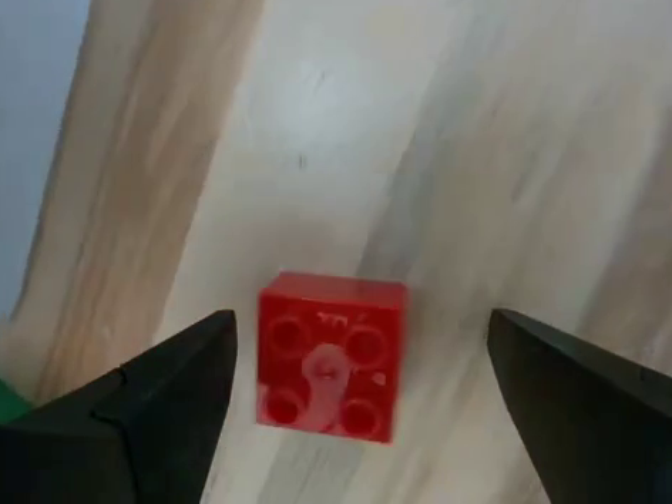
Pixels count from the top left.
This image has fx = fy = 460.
<question>How far am I from the small red block located at (332, 356), measured at the fingertips (cm)?</question>
<answer>1.6 centimetres.</answer>
